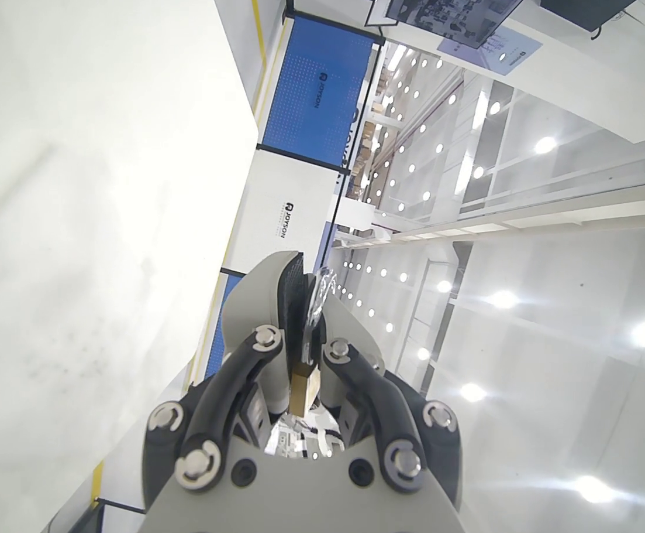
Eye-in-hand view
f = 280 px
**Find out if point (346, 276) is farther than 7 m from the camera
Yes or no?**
Yes

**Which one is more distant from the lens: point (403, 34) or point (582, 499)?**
The more distant is point (582, 499).

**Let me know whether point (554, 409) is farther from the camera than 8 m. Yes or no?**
No

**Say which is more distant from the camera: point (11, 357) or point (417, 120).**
Point (417, 120), by depth.

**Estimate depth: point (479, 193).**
That's 6.14 m.

